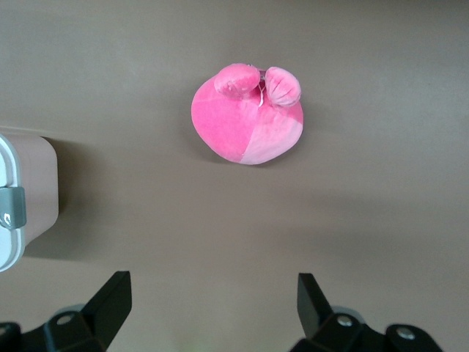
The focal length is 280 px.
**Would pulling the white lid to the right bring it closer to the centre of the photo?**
Yes

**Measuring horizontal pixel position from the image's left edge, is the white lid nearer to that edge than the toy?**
Yes

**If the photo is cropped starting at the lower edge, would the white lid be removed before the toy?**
Yes

